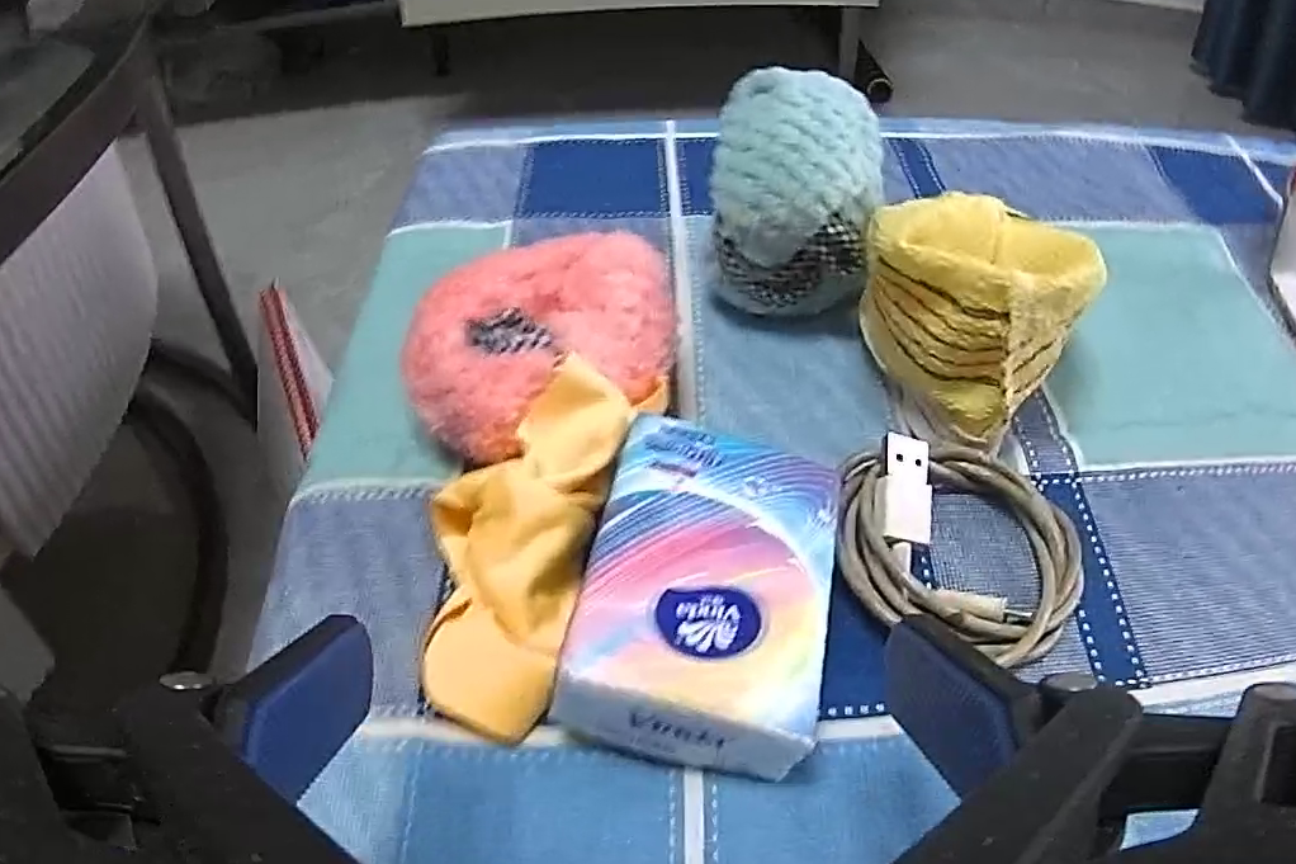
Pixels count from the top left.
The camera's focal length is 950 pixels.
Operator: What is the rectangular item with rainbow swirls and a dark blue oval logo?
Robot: A pack of tissues
Operator: Grasp planning: width of the teal knitted ball seen at (x=795, y=183)? A rough figure will do. Answer in a sentence.
Robot: To fit around the teal knitted ball seen at (x=795, y=183), the fingers should spread 54 millimeters.
Operator: camera to the teal knitted ball seen at (x=795, y=183) distance pls
A rough figure will do. Answer in a sentence.
Robot: The teal knitted ball seen at (x=795, y=183) sits 269 millimeters from the camera.
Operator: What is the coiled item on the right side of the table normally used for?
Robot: It is used to charge devices or transfer data between them.
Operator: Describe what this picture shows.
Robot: A black gripper with two jaws reaches toward a table with a blue checked cloth, which holds several soft, colourful fabric items, a Vinda pack and a coiled USB cable.
